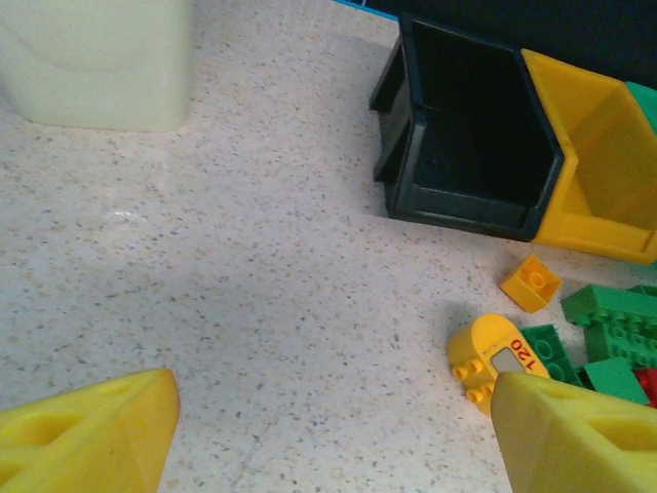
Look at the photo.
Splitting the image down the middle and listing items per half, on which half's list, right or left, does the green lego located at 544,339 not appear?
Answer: left
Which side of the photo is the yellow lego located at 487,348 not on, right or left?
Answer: left
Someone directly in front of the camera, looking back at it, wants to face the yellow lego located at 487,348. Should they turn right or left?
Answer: left
